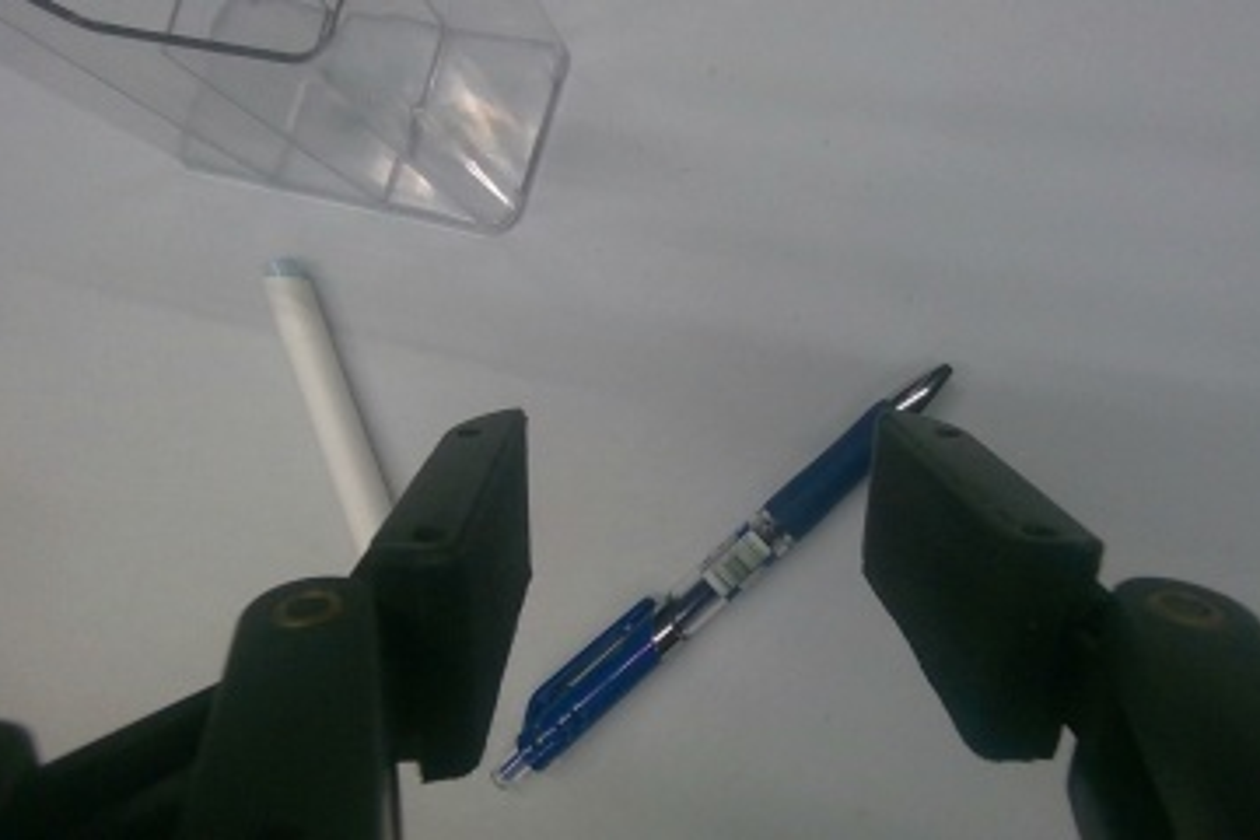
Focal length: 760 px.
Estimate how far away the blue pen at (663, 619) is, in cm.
18.7
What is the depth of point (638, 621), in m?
0.186
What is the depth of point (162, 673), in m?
0.226
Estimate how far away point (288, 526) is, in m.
0.222
